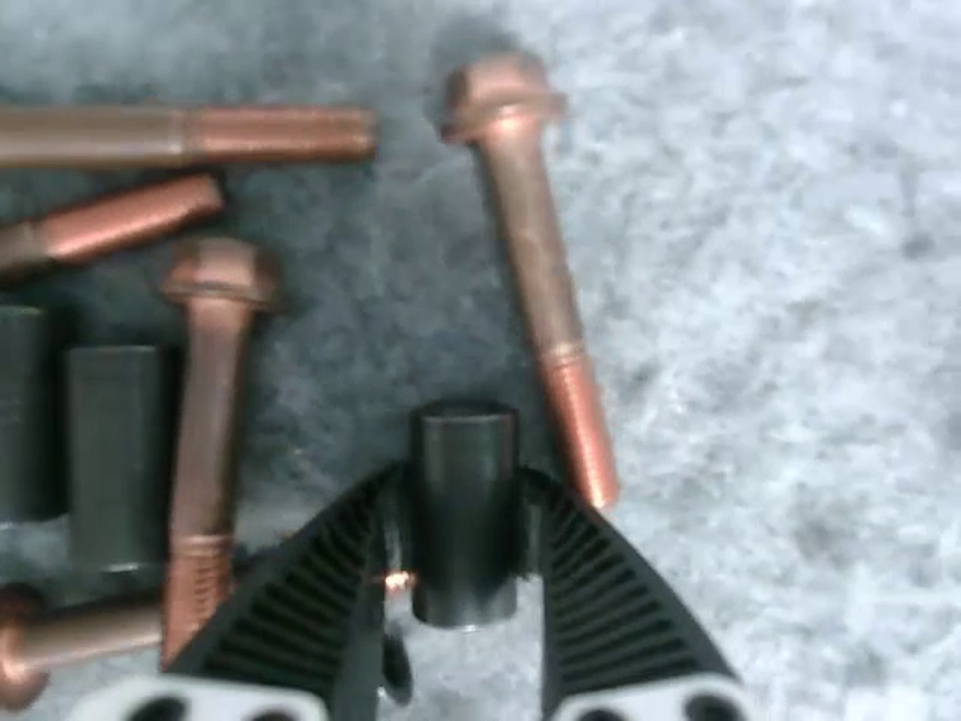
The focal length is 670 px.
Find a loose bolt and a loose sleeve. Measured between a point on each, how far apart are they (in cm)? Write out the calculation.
Loose bolt: pixel (532, 271), depth ≈ 10.5 cm
Loose sleeve: pixel (108, 452), depth ≈ 10.3 cm
Difference across the image ≈ 7.0 cm
Depth difference = 10.5 - 10.3 = 0.2 cm
Distance = √(difference across the image² + depth difference²) = √(7.0² + 0.2²) = 7.0 cm
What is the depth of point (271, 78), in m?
0.109
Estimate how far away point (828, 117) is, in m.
0.113
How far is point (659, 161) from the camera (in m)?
0.113
